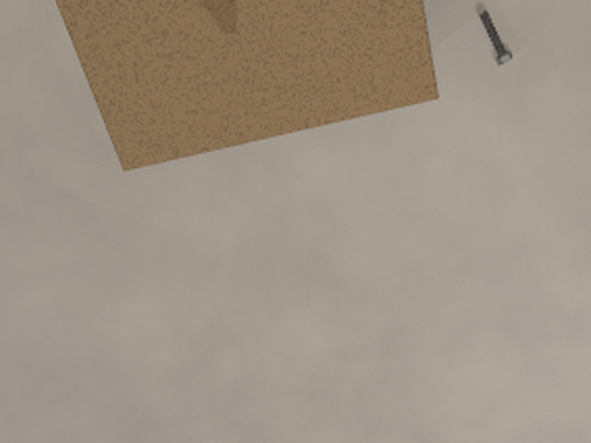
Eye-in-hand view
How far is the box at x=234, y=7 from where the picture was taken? 18.6 cm
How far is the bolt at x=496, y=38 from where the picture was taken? 26.5 cm
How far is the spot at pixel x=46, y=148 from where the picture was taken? 31.0 cm
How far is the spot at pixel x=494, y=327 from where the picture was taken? 31.7 cm
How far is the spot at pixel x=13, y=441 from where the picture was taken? 37.9 cm
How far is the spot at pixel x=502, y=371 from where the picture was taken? 32.6 cm
